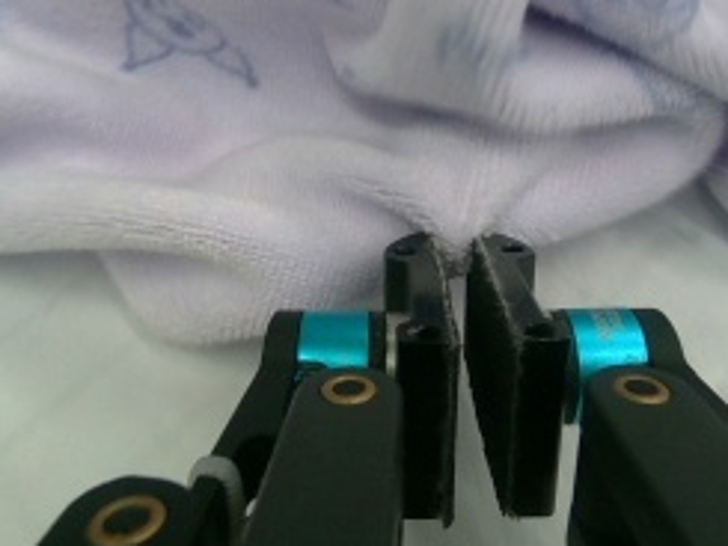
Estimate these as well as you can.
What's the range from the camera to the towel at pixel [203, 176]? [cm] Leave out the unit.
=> 10.7
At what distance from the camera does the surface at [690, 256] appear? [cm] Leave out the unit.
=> 12.3
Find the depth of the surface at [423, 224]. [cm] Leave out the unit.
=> 9.8
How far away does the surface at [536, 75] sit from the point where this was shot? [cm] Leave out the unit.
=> 10.4
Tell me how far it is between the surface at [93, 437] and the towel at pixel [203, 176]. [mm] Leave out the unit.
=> 50
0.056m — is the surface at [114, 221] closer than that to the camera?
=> Nope.
